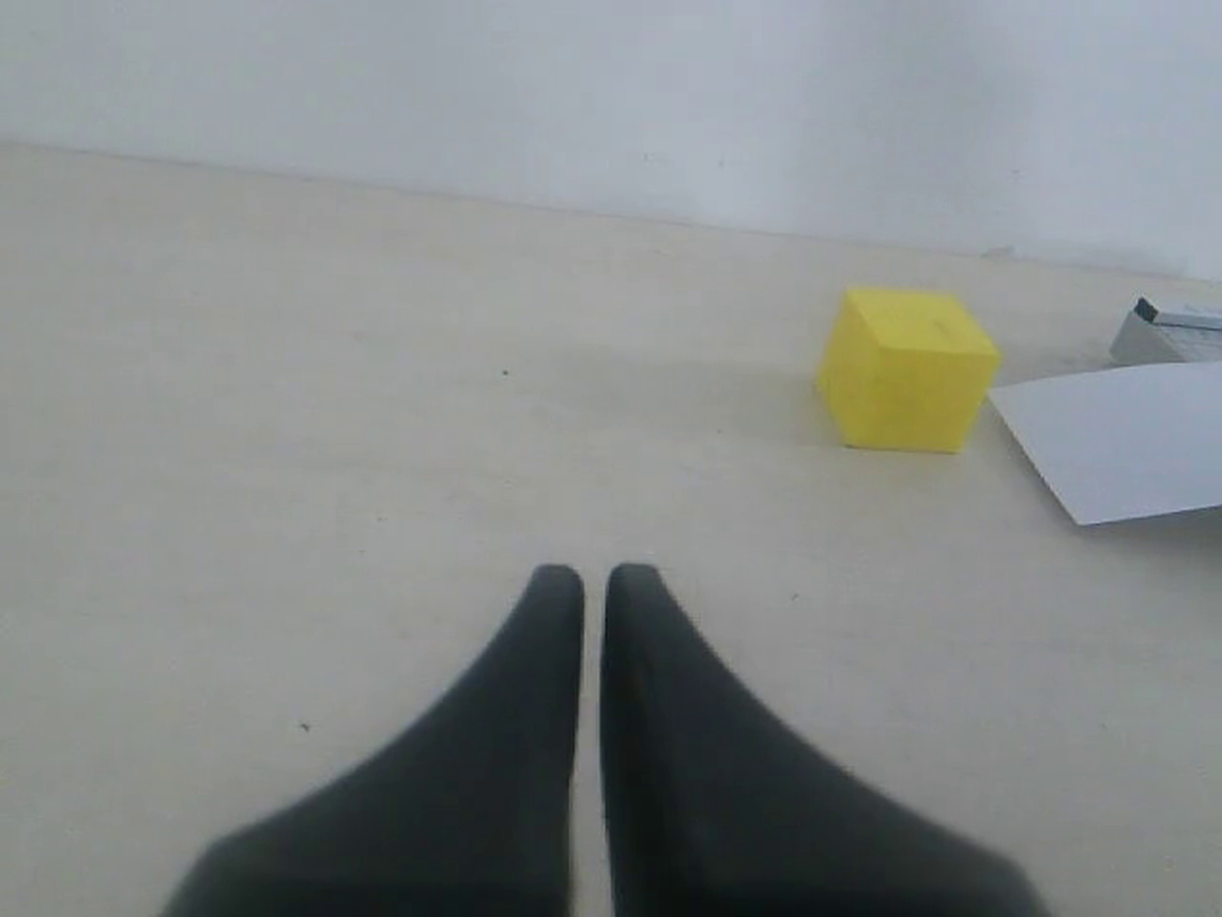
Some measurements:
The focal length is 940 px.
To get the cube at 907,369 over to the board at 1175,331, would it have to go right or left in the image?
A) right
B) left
A) right
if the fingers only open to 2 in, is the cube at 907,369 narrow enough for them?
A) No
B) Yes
A) No
